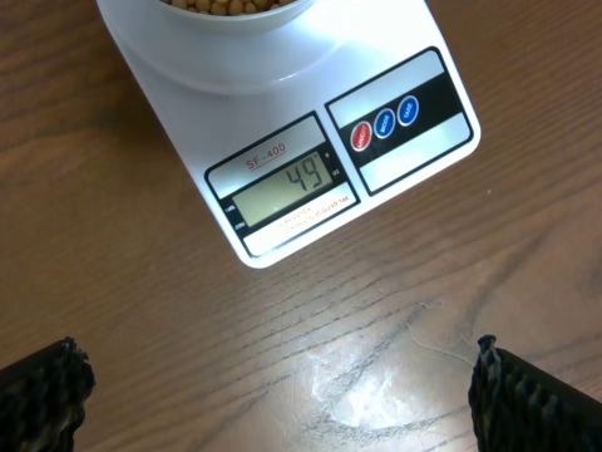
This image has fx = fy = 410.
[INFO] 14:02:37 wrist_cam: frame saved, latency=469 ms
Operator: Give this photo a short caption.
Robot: Kitchen scale on a wooden table
Operator: Less than 7 in from the camera: is that where the spot at (508, 422) is? Format: JSON
Robot: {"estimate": true}
Operator: Work out whether the spot at (163, 58) or the spot at (306, 192) is the more distant one. Format: JSON
Robot: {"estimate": "spot at (306, 192)"}
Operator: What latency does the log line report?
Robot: The log line reports a latency of 469 ms.
Operator: Please report the distance between the lens and the spot at (595, 241). Measure in inches. Format: JSON
Robot: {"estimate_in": 10.0}
Operator: From the viewpoint of this shot, is the bowl at pixel (241, 21) under 12 in away? Format: JSON
Robot: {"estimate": true}
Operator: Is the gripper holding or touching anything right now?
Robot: No, the gripper's fingers are open with nothing between them.
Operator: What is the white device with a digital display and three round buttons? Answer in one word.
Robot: Scale
